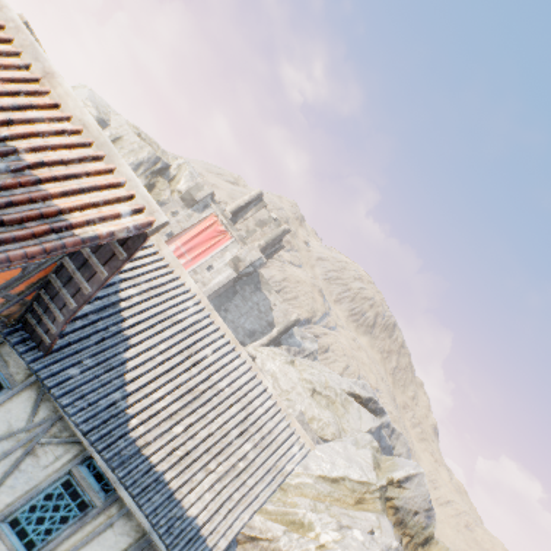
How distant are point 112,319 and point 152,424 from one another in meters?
2.18

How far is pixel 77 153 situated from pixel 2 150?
854 millimetres

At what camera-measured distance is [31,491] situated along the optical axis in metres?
7.56

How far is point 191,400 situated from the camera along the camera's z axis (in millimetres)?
9003

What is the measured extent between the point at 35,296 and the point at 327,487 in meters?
25.4

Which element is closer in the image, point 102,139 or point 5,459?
point 102,139

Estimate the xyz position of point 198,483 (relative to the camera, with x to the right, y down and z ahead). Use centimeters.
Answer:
(-137, 376, 812)

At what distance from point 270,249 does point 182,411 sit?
1774 inches

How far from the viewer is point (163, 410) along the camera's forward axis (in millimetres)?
8612

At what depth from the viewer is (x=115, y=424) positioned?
784 cm

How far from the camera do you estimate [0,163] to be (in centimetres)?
530

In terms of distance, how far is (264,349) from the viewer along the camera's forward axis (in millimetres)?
43367

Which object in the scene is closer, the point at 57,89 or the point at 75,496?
the point at 57,89

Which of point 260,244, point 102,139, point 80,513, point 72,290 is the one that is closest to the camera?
point 102,139

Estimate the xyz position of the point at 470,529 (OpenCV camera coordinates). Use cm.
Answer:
(3281, 4301, 7363)

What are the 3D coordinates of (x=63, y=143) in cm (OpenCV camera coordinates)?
(-256, -156, 594)

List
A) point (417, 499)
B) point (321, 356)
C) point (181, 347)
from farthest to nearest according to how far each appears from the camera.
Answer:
point (321, 356)
point (417, 499)
point (181, 347)

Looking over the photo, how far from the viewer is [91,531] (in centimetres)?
752

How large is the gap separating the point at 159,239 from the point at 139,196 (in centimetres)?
476

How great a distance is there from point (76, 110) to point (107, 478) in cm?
575

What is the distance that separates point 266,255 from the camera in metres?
54.4

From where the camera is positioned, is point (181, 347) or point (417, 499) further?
point (417, 499)

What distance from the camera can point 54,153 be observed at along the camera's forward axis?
582cm
